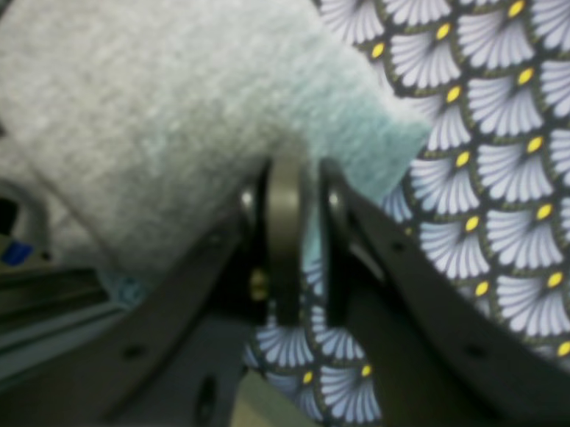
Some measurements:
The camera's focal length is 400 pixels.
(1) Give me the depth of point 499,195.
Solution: 161 mm
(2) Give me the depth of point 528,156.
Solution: 158 mm
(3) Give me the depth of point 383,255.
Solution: 79 mm
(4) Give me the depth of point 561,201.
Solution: 155 mm
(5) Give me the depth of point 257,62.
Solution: 123 mm
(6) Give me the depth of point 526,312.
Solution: 160 mm
